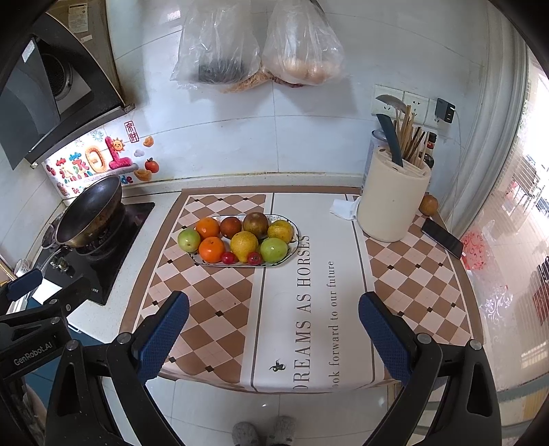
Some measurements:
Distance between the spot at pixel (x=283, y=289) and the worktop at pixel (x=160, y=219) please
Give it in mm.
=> 450mm
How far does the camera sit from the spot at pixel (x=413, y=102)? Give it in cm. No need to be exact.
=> 40cm
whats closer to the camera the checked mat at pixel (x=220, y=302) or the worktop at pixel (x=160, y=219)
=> the checked mat
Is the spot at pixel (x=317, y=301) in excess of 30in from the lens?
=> nope
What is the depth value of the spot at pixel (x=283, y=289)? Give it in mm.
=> 436mm
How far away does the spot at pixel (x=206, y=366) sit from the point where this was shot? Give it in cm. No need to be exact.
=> 33cm
